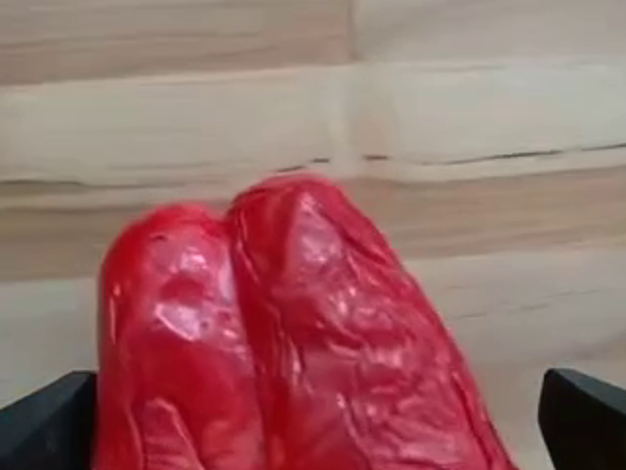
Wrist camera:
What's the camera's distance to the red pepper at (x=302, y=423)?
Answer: approximately 0.087 m
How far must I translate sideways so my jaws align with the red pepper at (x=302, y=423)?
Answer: 0.007 m left
